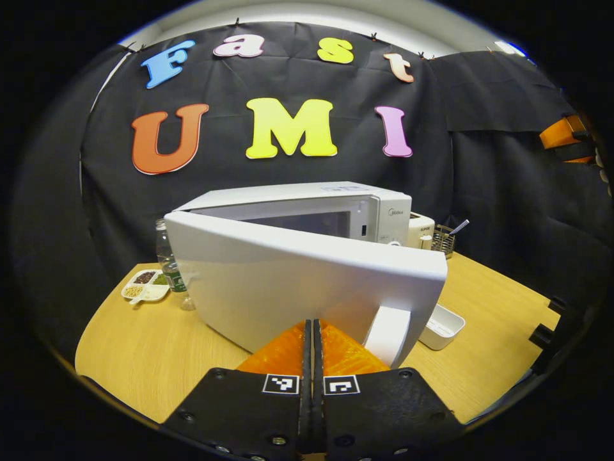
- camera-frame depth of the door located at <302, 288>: 14 cm
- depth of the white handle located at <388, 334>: 10 cm
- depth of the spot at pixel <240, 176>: 65 cm
